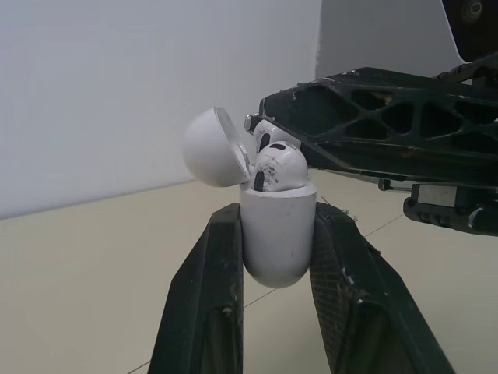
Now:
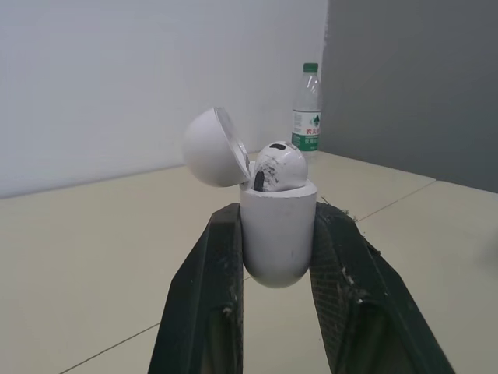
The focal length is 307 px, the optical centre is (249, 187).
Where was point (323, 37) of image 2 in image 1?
[314, 56]
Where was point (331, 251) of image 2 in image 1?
on the gripper
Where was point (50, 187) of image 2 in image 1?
[45, 207]
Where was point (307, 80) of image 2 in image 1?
hidden
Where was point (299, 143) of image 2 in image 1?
hidden
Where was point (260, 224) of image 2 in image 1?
moved
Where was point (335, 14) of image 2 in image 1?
[326, 35]
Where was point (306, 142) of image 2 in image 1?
hidden
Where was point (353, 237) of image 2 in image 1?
on the gripper
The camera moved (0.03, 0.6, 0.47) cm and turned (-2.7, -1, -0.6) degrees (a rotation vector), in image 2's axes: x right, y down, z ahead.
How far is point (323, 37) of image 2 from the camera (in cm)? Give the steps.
Match in image 1: (314, 56)
Lens distortion: small
Corrected for the turn = (314, 56) rotated by (2.7, 1, 0.6) degrees = (323, 39)
Parallax in y = 39 - 37 = 2 px, too small to triangulate
Depth: about 90.8 cm
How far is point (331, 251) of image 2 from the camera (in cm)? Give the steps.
Match in image 1: it moves with the camera, so can't triangulate
Depth: about 6.9 cm
